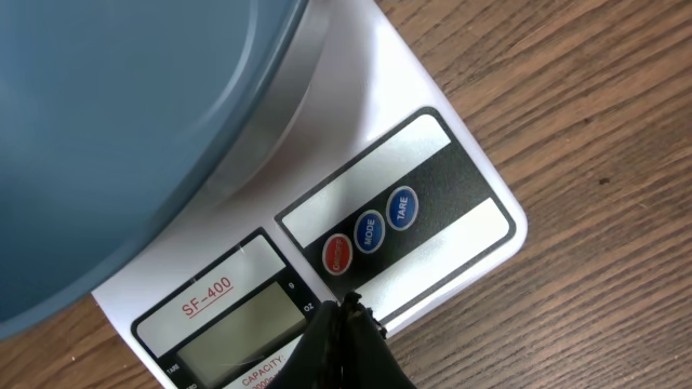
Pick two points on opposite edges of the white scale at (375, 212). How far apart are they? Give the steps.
Physical size ~ 15.2 cm
Opposite edges: (129, 345), (452, 107)
Size in the image = sqrt((452 - 129)**2 + (345 - 107)**2) = 401 px
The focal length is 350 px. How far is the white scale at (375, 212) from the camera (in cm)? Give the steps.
Distance from the camera = focal length * physical size / size in the image = 350 * 15.2 / 401 = 13.3 cm
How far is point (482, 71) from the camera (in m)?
0.14
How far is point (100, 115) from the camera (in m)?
0.13
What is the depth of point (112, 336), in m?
0.16
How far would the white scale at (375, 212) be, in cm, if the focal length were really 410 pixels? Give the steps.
Distance from the camera = focal length * physical size / size in the image = 410 * 15.2 / 401 = 15.5 cm
